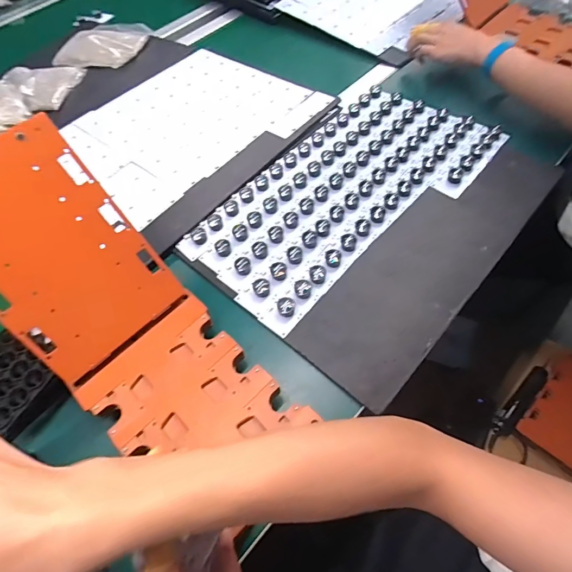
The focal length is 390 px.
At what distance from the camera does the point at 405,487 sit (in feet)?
0.866

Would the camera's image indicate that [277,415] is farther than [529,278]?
No

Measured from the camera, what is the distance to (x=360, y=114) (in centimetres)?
68.3

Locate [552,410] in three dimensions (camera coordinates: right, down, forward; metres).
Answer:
(0.624, 0.291, 0.907)

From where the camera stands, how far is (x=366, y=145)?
64.1 cm

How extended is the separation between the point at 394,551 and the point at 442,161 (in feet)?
1.781

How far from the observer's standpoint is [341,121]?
0.672 m

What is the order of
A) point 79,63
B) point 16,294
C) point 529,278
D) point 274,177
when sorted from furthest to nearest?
1. point 529,278
2. point 79,63
3. point 274,177
4. point 16,294

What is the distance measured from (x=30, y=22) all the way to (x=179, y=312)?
1.205m

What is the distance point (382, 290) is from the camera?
49.1 cm

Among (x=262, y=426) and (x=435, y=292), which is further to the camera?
(x=435, y=292)

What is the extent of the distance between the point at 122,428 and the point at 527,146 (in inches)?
27.28

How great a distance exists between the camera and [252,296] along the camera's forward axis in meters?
0.507

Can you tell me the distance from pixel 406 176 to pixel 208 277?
334 mm

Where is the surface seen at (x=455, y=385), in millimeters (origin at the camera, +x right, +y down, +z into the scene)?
(415, 243, 952)

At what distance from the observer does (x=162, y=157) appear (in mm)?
655

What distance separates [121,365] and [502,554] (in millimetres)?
387

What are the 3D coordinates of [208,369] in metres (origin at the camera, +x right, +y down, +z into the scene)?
(-0.086, 0.093, 0.433)

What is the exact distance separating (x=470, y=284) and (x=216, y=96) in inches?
22.49

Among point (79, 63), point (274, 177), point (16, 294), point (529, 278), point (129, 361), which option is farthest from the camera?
point (529, 278)

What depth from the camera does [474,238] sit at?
52.4cm

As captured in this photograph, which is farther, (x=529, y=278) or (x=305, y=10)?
(x=529, y=278)

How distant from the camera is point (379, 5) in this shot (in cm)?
85.3
